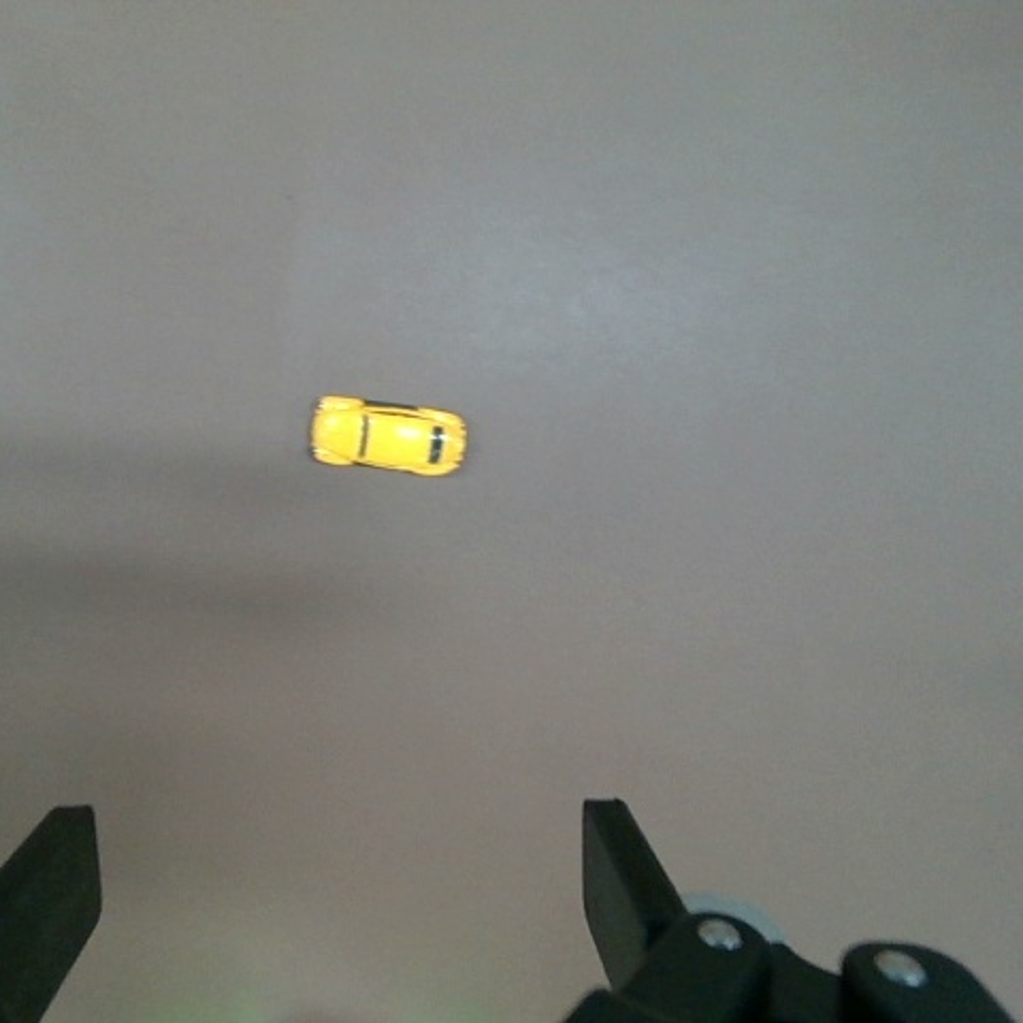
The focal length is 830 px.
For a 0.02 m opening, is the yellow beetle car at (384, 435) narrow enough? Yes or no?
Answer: no
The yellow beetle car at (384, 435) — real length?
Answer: 10.6 cm
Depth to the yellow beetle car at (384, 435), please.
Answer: 55.1 cm
